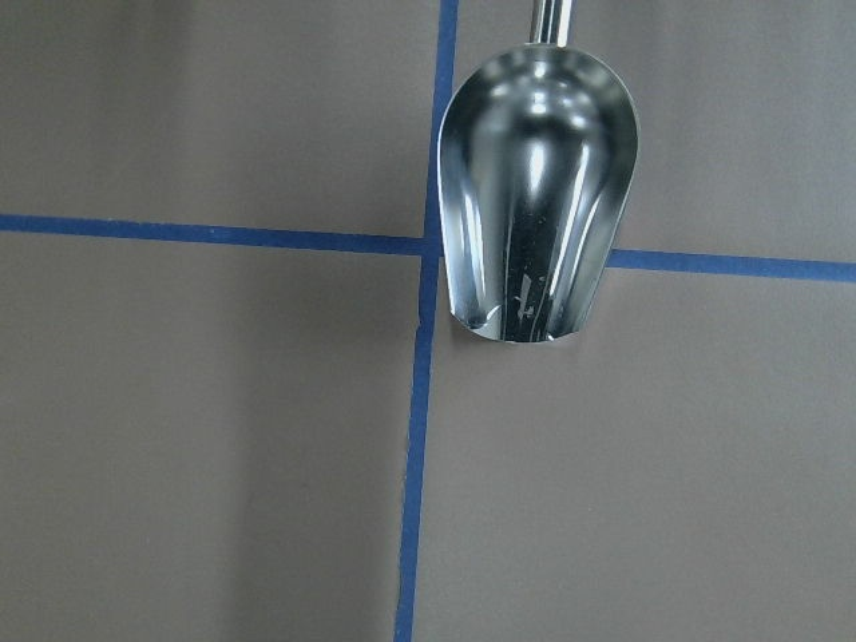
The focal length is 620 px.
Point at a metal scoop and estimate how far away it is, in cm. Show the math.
Pixel: (539, 193)
Opposite edges: (438, 171), (633, 171)
Span in the image = 633 − 438 = 195 px
Actual span ≈ 9.6 cm
Distance from the camera = focal length × actual span / span in the image = 620 × 9.6 / 195 = 30.5 cm
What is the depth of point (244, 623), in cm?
35.7
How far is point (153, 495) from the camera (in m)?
0.36
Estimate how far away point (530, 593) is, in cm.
34.5
